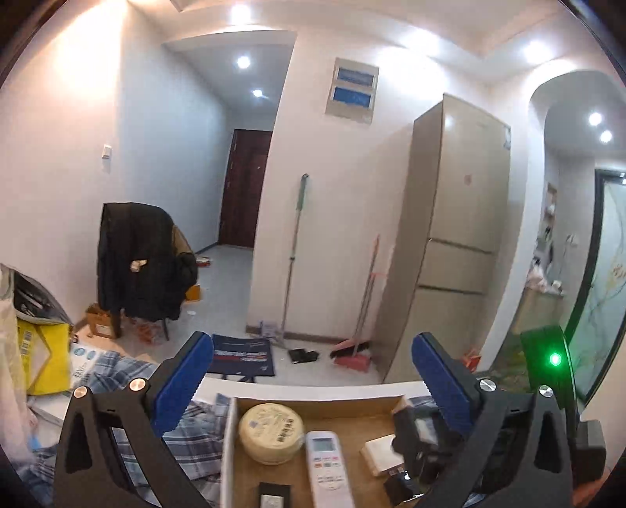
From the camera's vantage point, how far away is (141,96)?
1250mm

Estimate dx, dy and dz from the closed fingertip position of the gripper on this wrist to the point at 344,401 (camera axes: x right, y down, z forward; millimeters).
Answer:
(42, 147, 147)

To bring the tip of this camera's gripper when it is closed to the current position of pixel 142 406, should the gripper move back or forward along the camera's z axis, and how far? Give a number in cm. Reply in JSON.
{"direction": "back", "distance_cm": 7.8}

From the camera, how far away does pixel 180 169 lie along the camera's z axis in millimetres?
2386

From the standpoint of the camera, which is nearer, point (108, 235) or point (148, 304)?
point (108, 235)

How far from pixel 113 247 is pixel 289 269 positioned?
44.02 inches

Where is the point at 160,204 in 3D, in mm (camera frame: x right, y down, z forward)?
(-1617, -625, 2125)

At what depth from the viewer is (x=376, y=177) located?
1.479 meters

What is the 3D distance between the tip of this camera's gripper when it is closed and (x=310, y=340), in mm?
1697

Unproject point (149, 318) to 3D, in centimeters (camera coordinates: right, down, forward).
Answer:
(-95.5, 31.8, 114.4)

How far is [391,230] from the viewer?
1.556 meters

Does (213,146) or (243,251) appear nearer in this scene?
(213,146)

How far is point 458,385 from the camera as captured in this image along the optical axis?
6.7 centimetres

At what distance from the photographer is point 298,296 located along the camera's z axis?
5.431 ft

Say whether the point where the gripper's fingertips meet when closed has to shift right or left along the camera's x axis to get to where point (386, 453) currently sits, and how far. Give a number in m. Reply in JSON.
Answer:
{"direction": "right", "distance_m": 0.089}

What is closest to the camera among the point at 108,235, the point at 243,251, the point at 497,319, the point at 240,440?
the point at 240,440

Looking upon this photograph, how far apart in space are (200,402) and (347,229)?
141.0 cm

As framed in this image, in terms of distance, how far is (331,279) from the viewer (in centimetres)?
162.9

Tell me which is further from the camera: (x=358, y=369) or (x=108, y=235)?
(x=358, y=369)

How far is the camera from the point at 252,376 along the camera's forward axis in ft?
4.148

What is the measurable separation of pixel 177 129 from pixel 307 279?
7.178 feet

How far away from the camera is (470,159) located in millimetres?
978

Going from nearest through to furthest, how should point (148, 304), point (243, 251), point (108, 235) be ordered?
1. point (108, 235)
2. point (148, 304)
3. point (243, 251)

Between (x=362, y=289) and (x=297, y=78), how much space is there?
156.6 cm

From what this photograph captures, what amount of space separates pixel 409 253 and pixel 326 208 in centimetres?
60.1

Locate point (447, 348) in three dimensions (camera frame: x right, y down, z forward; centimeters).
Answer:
(83.8, 52.5, 125.8)

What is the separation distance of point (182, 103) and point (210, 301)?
218.8 centimetres
